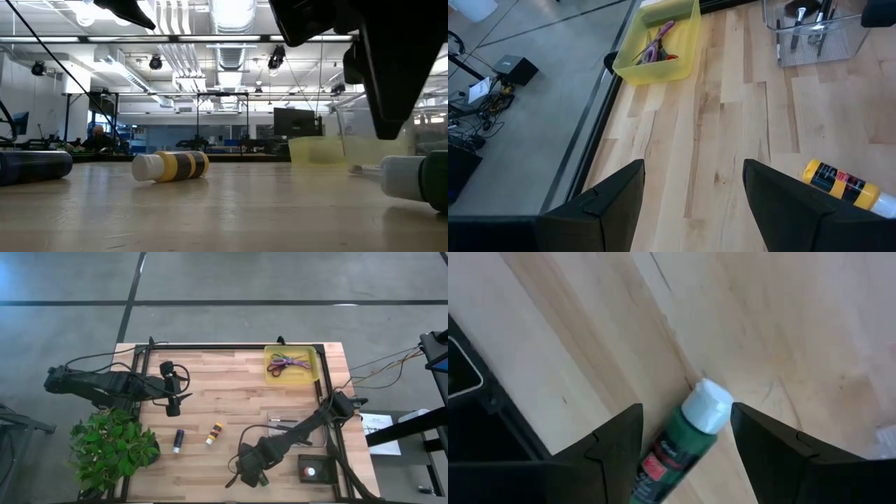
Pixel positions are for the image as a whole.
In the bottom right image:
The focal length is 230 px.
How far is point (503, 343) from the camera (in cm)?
16.7
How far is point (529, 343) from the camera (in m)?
0.163
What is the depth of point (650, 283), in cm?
13.7
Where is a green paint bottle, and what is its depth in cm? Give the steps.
Pixel: (682, 444)
Edge pixels: (658, 432), (698, 461)
Apparent size = √((698 - 658)² + (461 - 432)²) = 49 px
Physical size ≈ 3.0 cm
Distance = focal length × physical size / apparent size = 230 × 3.0 / 49 = 14.1 cm
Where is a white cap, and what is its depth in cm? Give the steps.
Pixel: (709, 404)
Edge pixels: (695, 426), (722, 387)
Apparent size = √((722 - 695)² + (426 - 387)²) = 47 px
Physical size ≈ 2.9 cm
Distance = focal length × physical size / apparent size = 230 × 2.9 / 47 = 14.2 cm
